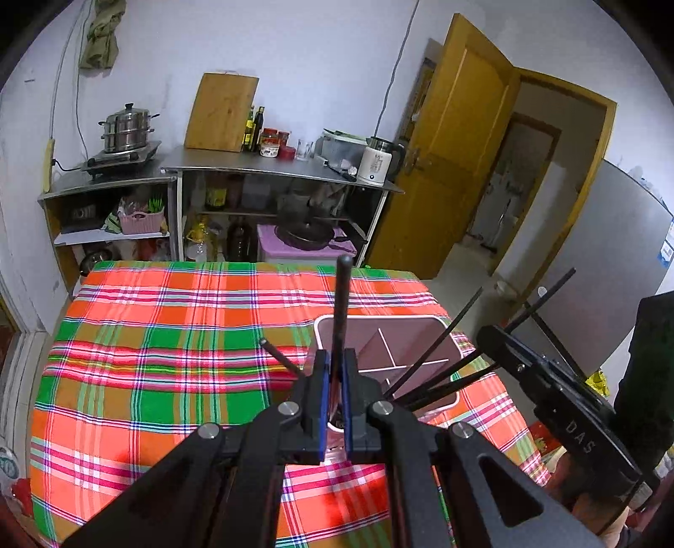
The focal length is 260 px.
How much further away from here is the spot at pixel (358, 254) than the spot at pixel (191, 194) in inches?
Answer:
The depth gap between the spot at pixel (191, 194) and the farther spot at pixel (358, 254) is 13.8 inches.
How much further away from here is the spot at pixel (231, 132) than the spot at pixel (363, 303) in inches?
Answer:
The depth gap between the spot at pixel (363, 303) and the farther spot at pixel (231, 132) is 23.6 inches.
How much further away from here is the spot at pixel (376, 128) than the spot at pixel (179, 218) in inches?
Answer:
The depth gap between the spot at pixel (179, 218) and the farther spot at pixel (376, 128) is 18.5 inches.
What is the Euclidean distance between the spot at pixel (376, 128) and the spot at pixel (358, 254) in inches?
Answer:
Measured point to point, the spot at pixel (376, 128) and the spot at pixel (358, 254) are 33.2 inches apart.
need distance the spot at pixel (231, 132) to the spot at pixel (363, 303)
[inches]
Answer:
The distance of the spot at pixel (231, 132) from the spot at pixel (363, 303) is about 46.6 inches.
Find the depth of the spot at pixel (294, 145). [inches]
Answer:
Relative to the camera, the spot at pixel (294, 145) sits at a depth of 52.0 inches.
